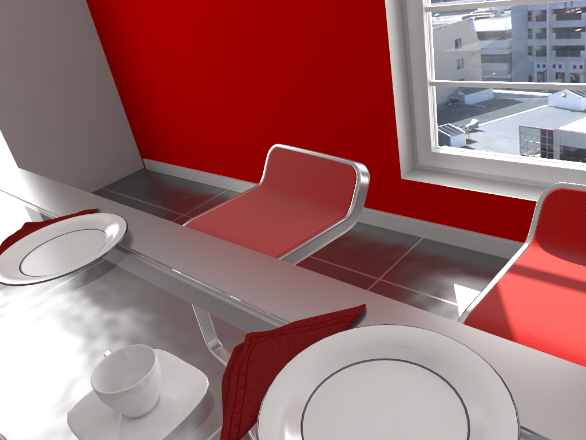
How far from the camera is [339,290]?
24.1 inches

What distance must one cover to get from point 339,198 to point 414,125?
48.6 inches

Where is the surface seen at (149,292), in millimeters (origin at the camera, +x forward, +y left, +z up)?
(684, 194, -98)

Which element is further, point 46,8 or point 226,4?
point 46,8

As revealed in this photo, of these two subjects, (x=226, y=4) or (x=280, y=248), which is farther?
(x=226, y=4)

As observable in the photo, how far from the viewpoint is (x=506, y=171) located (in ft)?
7.19

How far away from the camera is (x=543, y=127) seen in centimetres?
202

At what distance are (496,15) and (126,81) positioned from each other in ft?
9.00

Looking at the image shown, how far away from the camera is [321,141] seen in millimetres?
2701

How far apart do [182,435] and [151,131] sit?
3657 mm

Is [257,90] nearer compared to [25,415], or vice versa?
[25,415]

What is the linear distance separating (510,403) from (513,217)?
75.0 inches

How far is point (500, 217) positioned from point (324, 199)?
3.75 ft

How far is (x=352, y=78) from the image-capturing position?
2.37 metres

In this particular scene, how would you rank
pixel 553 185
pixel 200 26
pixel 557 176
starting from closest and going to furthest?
pixel 553 185 → pixel 557 176 → pixel 200 26

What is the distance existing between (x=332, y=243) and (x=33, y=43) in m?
2.50

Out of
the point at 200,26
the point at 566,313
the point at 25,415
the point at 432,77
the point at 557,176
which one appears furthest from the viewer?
the point at 200,26

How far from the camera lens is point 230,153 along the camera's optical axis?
3310 millimetres

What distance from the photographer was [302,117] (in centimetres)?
272

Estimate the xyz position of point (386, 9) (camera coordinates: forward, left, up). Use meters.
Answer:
(2.10, -0.39, 0.87)

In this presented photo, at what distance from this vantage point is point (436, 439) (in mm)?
409

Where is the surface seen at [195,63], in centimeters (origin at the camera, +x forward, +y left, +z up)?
(312, 60, 96)

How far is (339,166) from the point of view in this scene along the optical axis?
1.35 metres
